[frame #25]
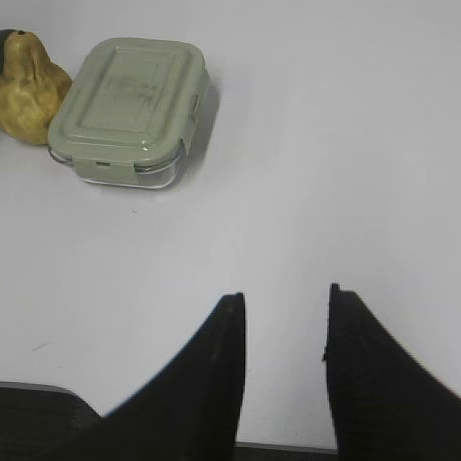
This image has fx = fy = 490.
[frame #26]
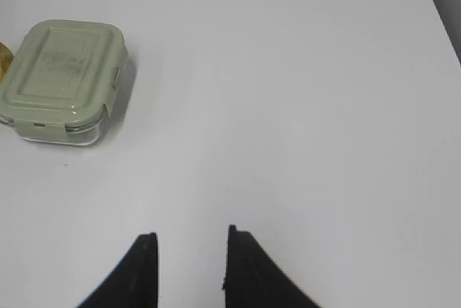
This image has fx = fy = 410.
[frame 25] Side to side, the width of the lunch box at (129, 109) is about 10.5 cm.
